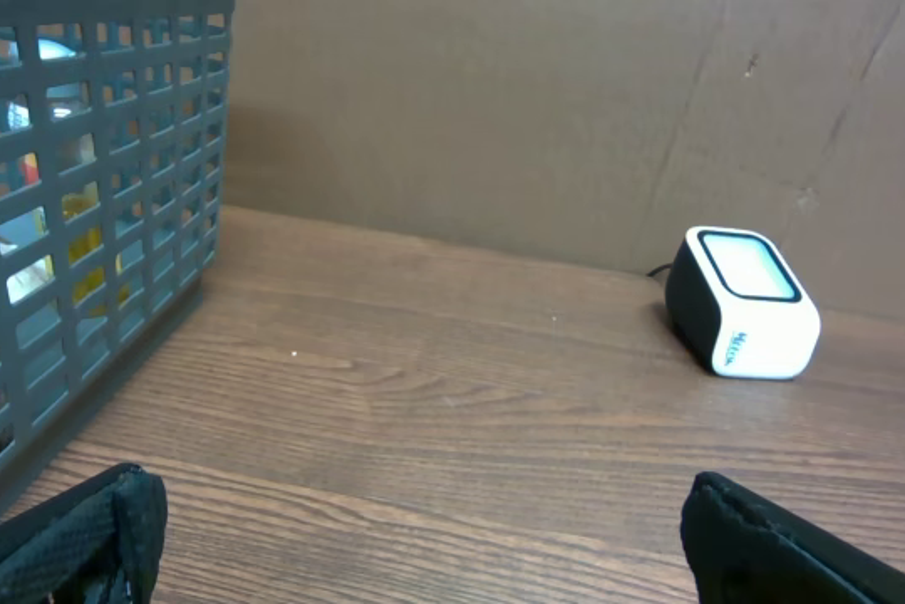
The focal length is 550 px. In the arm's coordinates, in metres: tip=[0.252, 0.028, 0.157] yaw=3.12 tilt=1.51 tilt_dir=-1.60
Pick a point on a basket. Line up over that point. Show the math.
Basket: at (133, 200)
Spot straight below the gripper: below the image
Offset right in the image ≈ -0.158 m
Offset up in the image ≈ 0.231 m
Image right, in the arm's axes = (cos(yaw), sin(yaw)) = (cos(3.12), sin(3.12)) = (-1.000, 0.022)
Image up, in the arm's axes = (-sin(yaw), cos(yaw)) = (-0.022, -1.000)
Move = offset right × image right + offset up × image up = -0.158 × (-1.000, 0.022) + 0.231 × (-0.022, -1.000) = (0.153, -0.234) m
Goal = tip + move = (0.252, 0.028) + (0.153, -0.234) = (0.405, -0.206) m
Length of the move = √(0.153² + (-0.234)²) = 0.280 m
Lined up to begin with (within 0.02 m)? 0.280 ≥ 0.02, so no
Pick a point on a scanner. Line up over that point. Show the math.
Scanner: at (741, 302)
Spot straight below the gripper: below the image
Offset right in the image ≈ 0.276 m
Offset up in the image ≈ 0.316 m
Image right, in the arm's axes = (cos(yaw), sin(yaw)) = (cos(3.12), sin(3.12)) = (-1.000, 0.022)
Image up, in the arm's axes = (-sin(yaw), cos(yaw)) = (-0.022, -1.000)
Move = offset right × image right + offset up × image up = 0.276 × (-1.000, 0.022) + 0.316 × (-0.022, -1.000) = (-0.283, -0.310) m
Goal = tip + move = (0.252, 0.028) + (-0.283, -0.310) = (-0.031, -0.282) m
Length of the move = √((-0.283)² + (-0.310)²) = 0.420 m
Lined up to begin with (within 0.02 m)? 0.420 ≥ 0.02, so no
